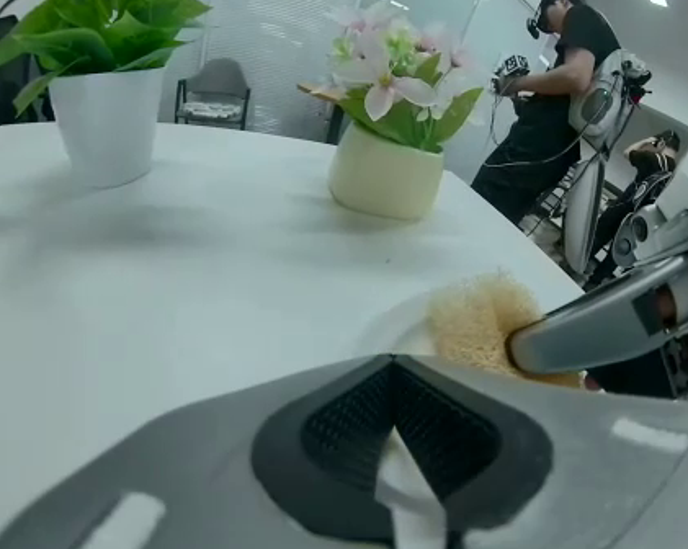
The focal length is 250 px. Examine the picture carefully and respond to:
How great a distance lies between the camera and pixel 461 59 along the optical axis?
14.5 centimetres

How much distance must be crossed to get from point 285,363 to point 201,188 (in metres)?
0.176

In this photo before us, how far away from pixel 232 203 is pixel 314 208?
2.87 inches

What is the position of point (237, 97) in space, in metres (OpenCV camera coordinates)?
(-0.809, -1.217, 1.457)

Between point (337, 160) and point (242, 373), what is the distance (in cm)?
20.5

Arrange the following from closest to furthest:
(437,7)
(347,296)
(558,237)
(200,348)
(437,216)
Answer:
(200,348), (347,296), (437,216), (437,7), (558,237)

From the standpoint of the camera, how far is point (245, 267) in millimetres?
160

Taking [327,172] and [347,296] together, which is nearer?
[347,296]

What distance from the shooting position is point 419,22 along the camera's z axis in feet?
4.383

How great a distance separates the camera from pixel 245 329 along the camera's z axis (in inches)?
5.16

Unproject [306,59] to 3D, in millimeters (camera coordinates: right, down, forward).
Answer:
(-357, -1617, 1483)

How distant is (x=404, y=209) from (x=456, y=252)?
0.070 m

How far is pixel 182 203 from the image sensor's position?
0.185 m

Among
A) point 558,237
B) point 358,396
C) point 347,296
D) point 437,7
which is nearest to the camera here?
point 358,396

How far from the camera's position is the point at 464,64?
148 mm

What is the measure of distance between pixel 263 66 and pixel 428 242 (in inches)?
81.42

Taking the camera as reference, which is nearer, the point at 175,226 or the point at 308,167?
the point at 175,226

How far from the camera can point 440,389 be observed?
77 mm

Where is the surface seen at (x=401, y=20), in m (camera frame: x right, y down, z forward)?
(0.037, -0.201, 0.131)

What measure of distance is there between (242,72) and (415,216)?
2007 mm

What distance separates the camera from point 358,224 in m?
0.227

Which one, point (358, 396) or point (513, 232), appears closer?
point (358, 396)

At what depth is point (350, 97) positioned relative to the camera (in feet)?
0.553
